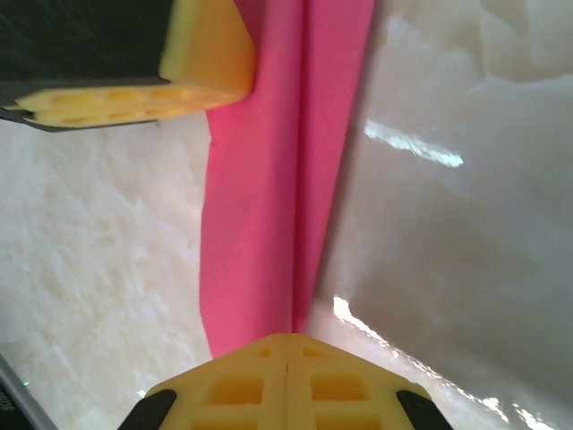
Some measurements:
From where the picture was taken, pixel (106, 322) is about 7.2 inches away.
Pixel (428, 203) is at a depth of 3.7 inches.
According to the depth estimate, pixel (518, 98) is 3.2 inches from the camera.
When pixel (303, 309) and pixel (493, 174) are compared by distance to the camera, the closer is pixel (493, 174).
